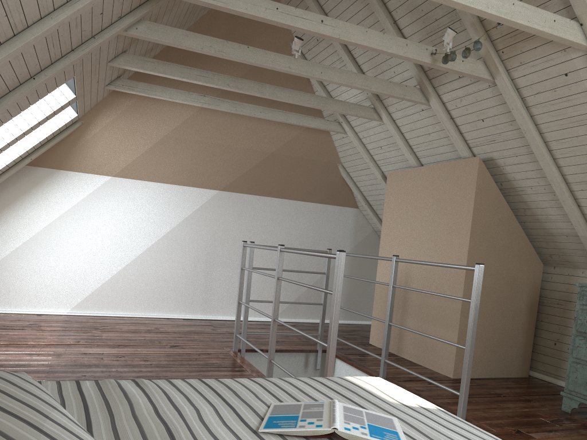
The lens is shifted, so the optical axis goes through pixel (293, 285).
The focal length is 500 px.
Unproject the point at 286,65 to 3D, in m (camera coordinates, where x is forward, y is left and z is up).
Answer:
(3.05, 0.04, 1.33)

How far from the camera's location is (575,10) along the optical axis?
228cm

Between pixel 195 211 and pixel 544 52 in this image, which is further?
pixel 195 211

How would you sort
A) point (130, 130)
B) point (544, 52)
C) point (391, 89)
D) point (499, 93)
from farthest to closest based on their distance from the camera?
1. point (130, 130)
2. point (391, 89)
3. point (499, 93)
4. point (544, 52)

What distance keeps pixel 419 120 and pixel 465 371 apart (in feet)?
6.58

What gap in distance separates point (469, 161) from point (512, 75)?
0.74m

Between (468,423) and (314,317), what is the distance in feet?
14.4

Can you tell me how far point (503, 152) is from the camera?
3.32 metres

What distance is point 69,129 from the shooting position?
4194 millimetres

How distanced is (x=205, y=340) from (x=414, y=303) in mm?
1694

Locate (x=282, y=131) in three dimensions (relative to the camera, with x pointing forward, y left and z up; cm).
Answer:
(474, 11, 145)

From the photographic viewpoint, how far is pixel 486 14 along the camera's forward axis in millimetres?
2132

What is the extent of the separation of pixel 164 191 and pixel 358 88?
2299 millimetres

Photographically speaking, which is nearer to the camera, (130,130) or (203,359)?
(203,359)

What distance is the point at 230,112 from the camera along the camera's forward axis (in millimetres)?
4181

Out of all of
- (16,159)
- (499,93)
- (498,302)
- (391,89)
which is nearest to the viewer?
(499,93)

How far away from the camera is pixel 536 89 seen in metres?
2.78

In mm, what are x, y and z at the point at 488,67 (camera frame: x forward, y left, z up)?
(2869, -1108, 1239)

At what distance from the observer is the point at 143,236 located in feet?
15.7

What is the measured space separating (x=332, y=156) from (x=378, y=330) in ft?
6.01

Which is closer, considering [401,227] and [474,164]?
[474,164]

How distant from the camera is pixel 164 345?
147 inches

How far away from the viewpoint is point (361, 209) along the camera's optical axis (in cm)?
558
